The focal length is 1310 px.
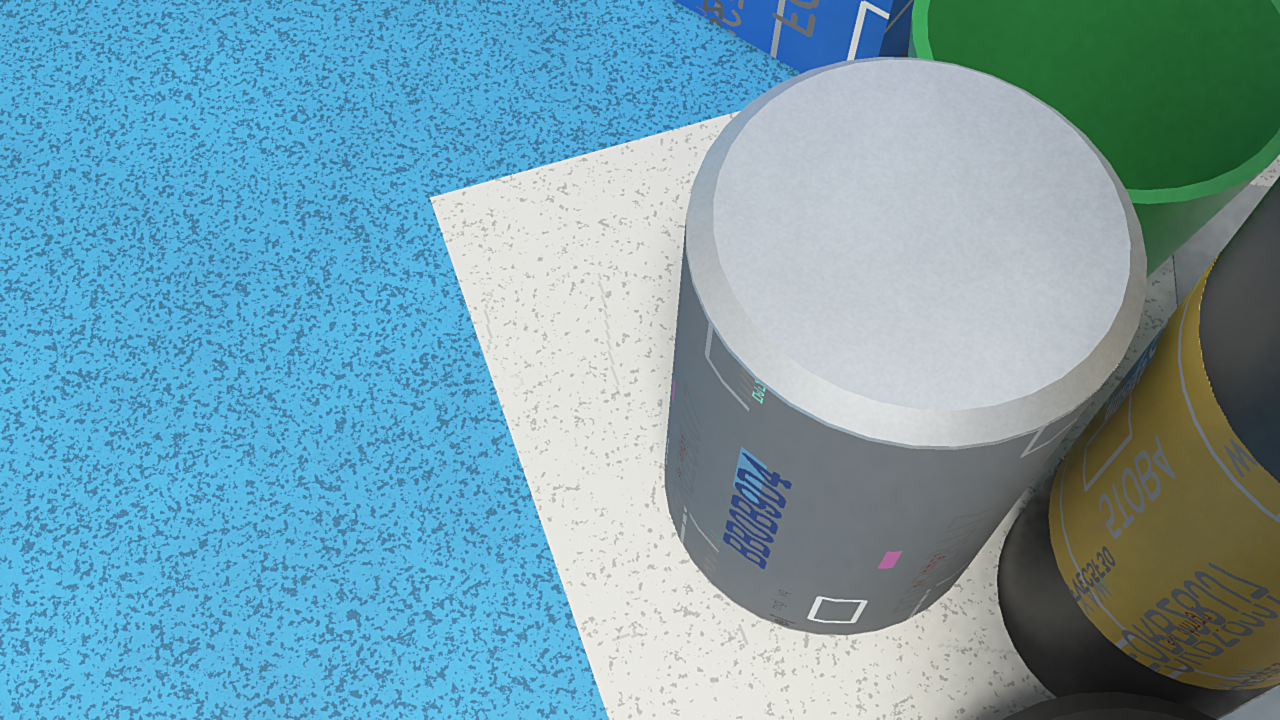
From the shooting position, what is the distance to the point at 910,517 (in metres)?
0.220

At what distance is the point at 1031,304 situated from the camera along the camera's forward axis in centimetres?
20.1

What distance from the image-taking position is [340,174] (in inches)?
13.55

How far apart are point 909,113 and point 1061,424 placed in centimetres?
5.7

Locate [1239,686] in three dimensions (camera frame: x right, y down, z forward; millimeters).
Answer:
(111, 60, 242)

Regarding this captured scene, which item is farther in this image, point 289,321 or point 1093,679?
point 289,321

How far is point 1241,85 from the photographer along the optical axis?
27.2 centimetres

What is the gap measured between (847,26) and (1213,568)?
0.584ft

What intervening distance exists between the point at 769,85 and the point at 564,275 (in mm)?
83

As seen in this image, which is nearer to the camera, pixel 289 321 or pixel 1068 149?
pixel 1068 149

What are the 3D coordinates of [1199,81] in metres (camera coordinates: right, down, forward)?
(0.121, -0.060, 0.285)

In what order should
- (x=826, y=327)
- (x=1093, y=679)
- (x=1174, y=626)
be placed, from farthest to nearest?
(x=1093, y=679) > (x=1174, y=626) > (x=826, y=327)

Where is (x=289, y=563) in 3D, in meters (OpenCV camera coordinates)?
(-0.079, 0.046, 0.295)

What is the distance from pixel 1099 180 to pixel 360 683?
0.181m

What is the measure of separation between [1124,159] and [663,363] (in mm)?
120

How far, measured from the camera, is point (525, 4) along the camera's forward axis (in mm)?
372

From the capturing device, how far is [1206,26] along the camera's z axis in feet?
0.914

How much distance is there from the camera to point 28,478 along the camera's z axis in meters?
0.303

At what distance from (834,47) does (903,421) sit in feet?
0.580

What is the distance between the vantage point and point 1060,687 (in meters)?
0.279

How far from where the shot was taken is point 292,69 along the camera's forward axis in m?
0.360

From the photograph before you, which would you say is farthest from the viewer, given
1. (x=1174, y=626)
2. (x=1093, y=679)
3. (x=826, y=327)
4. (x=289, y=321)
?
(x=289, y=321)
